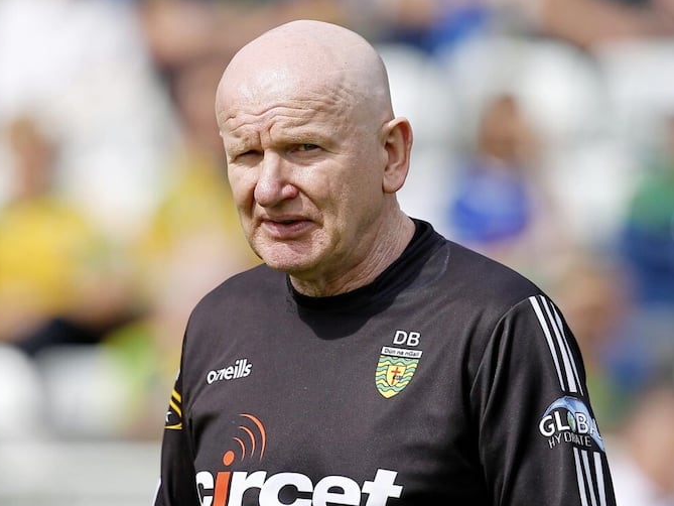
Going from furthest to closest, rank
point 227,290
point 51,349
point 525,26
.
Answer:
point 525,26, point 51,349, point 227,290

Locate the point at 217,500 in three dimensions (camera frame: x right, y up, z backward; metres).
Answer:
(-0.26, -0.53, -5.79)

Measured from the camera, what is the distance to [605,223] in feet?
53.3

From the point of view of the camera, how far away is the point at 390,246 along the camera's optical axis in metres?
5.93

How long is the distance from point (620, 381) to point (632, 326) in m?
0.39

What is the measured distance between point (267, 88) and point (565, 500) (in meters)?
1.05

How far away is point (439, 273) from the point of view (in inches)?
229

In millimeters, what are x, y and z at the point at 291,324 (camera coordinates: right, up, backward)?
(-102, -159, -6052)

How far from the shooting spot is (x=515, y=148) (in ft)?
53.4

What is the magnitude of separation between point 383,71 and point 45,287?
33.2 ft

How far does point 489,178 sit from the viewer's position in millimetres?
15994

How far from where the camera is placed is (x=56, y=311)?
15.5 meters

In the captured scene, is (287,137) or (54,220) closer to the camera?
(287,137)

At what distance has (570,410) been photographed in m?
5.33

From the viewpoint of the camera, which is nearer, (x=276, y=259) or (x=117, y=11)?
(x=276, y=259)

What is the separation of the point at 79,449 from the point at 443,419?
8.20 m

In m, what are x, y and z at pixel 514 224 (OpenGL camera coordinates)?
(1.03, 0.17, -15.61)

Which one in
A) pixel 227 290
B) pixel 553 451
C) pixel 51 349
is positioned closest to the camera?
pixel 553 451

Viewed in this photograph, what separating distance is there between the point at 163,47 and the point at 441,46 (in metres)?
1.85

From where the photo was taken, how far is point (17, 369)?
49.0ft

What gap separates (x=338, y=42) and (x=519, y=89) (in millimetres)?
11585

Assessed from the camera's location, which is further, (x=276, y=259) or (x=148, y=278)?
(x=148, y=278)

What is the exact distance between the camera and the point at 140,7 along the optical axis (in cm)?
1828
